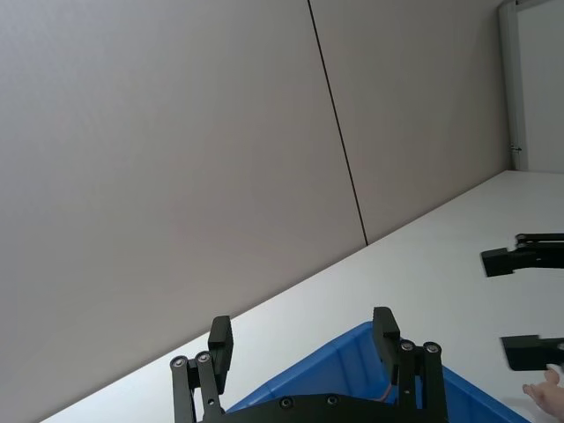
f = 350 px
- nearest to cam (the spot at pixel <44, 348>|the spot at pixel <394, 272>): spot at pixel <44, 348>
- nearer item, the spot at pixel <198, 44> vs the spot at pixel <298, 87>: spot at pixel <198, 44>
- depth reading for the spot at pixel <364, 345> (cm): 33.6
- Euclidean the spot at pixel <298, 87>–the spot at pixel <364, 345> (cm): 38.3
